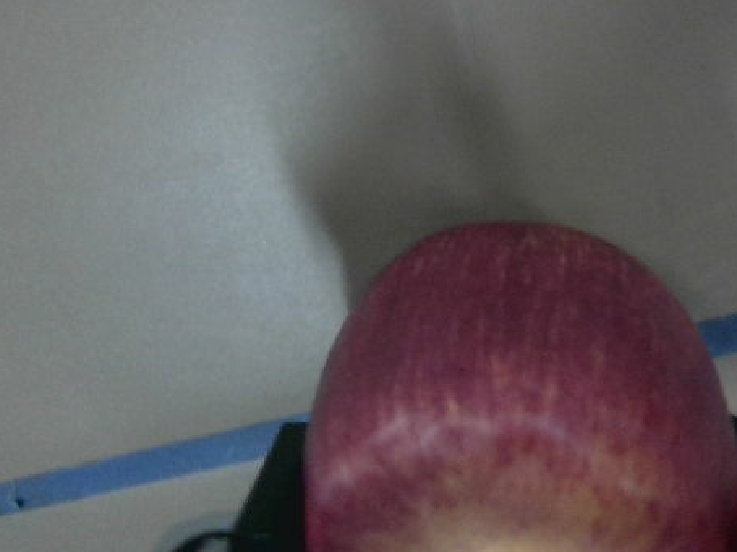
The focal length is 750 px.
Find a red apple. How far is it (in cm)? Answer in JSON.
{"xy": [520, 410], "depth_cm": 11.2}
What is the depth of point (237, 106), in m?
0.147
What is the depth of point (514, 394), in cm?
11.3
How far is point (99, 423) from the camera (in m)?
0.177
